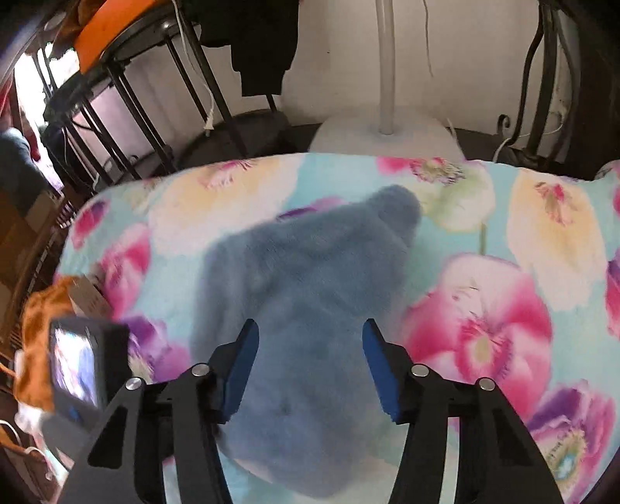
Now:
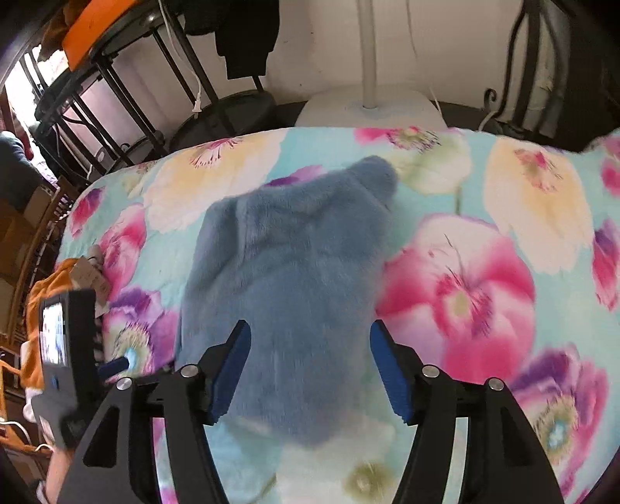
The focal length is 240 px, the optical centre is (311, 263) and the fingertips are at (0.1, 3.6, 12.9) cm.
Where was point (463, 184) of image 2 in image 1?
[487, 221]
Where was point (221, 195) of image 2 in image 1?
[232, 221]
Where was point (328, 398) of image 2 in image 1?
[340, 439]
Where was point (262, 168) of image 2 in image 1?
[277, 194]
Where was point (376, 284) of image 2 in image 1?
[396, 328]
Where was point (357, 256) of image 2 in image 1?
[375, 296]
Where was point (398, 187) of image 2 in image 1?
[421, 223]
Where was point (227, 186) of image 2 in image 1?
[239, 212]
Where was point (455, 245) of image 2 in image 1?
[478, 286]
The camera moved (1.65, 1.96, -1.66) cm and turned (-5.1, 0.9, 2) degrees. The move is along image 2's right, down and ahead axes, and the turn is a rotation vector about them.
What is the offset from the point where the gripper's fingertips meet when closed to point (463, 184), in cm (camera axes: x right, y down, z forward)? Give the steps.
Match in image 1: (487, 221)
Lens distortion: too large to triangulate
Depth by eye ≈ 23.6 cm
Right of the camera ≈ 18.3 cm
Down from the camera ≈ -9.6 cm
From the fingertips = (right, down, depth) - fingertips = (18.3, -9.6, 23.6) - (0.1, 3.6, 12.9) = (18.2, -13.2, 10.7) cm
Between the fingers? no
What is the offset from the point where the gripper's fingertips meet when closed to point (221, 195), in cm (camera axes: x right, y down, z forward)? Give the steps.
Match in image 1: (232, 221)
Lens distortion: small
Without the rotation = (232, 221) rotated by (5.1, -0.9, -2) degrees = (224, 201)
Disparity in y = 201 - 195 = 6 px, too small to triangulate
Depth by eye ≈ 30.8 cm
Right of the camera ≈ -12.7 cm
Down from the camera ≈ -9.5 cm
From the fingertips = (right, down, depth) - fingertips = (-12.7, -9.5, 30.8) - (0.1, 3.6, 12.9) = (-12.8, -13.1, 17.9) cm
Between the fingers? no
